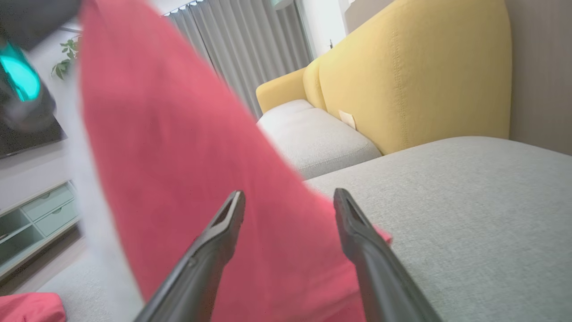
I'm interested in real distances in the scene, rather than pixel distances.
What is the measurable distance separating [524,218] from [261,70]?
3.797 m

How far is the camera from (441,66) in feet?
1.611

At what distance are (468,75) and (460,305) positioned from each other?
552mm

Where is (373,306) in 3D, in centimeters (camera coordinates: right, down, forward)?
(2.5, 3.7, 6.3)

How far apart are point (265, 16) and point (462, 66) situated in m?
3.553

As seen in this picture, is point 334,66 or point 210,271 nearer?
point 210,271

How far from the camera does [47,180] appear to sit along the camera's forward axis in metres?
2.085

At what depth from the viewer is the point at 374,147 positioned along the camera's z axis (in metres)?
0.677

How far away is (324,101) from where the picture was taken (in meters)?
1.658

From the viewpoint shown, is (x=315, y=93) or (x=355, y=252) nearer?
(x=355, y=252)

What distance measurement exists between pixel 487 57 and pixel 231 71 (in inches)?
141.41

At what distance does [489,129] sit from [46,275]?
249.0 cm

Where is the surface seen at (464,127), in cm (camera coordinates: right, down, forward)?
(45.1, -13.0, 54.4)

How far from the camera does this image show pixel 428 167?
1.168ft

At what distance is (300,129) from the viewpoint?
1029 mm

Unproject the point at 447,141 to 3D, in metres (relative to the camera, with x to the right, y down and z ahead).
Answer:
(0.335, -0.078, 0.451)

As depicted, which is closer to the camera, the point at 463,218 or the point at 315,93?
the point at 463,218

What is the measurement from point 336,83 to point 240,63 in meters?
2.919

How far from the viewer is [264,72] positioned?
3.518m

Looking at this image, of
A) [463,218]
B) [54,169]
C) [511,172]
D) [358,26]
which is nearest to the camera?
[463,218]

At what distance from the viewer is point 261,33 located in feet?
10.860

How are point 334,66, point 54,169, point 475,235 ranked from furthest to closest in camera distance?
point 54,169, point 334,66, point 475,235

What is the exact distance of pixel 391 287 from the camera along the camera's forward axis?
61mm
